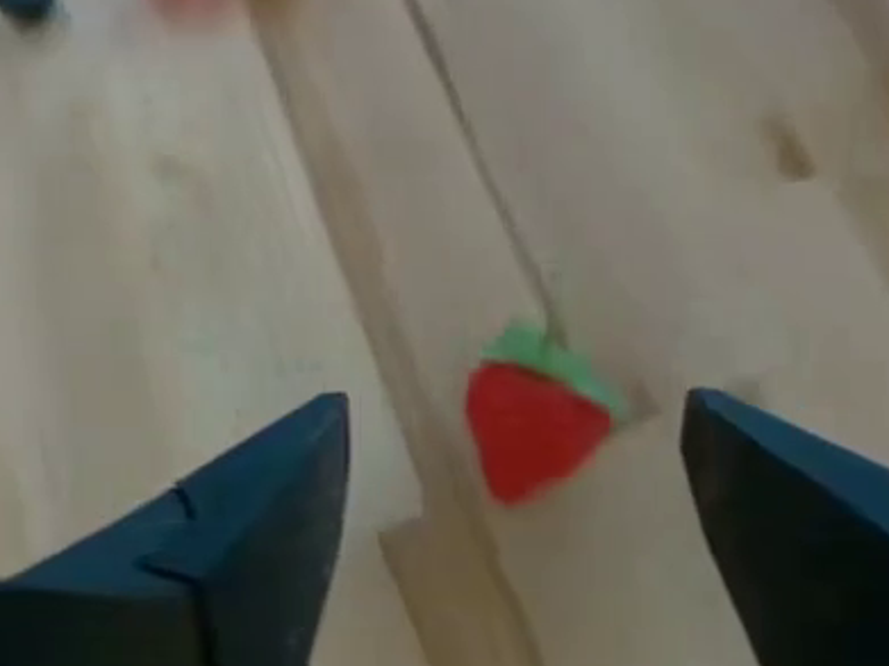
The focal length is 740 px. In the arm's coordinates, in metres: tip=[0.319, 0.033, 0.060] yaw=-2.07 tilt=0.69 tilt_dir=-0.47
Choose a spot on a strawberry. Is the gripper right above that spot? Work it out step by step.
Strawberry: pixel (533, 423)
Going straight down, the gripper lands at: (511, 481)
Gap right in the image ~ 0.004 m
Gap up in the image ~ 0.013 m
Image right, in the arm's axes = (cos(yaw), sin(yaw)) = (cos(-2.07), sin(-2.07)) = (-0.479, -0.878)
Image up, in the arm's axes = (-sin(yaw), cos(yaw)) = (0.878, -0.479)
Move = gap right * image right + gap up * image up = 0.004 * (-0.479, -0.878) + 0.013 * (0.878, -0.479) = (0.009, -0.010) m
New position = tip + move = (0.319, 0.033) + (0.009, -0.010) = (0.328, 0.023) m
Length of the move = sqrt(0.009**2 + (-0.010)**2) = 0.013 m
Lined up (within 0.02 m)? 0.013 < 0.02, so yes
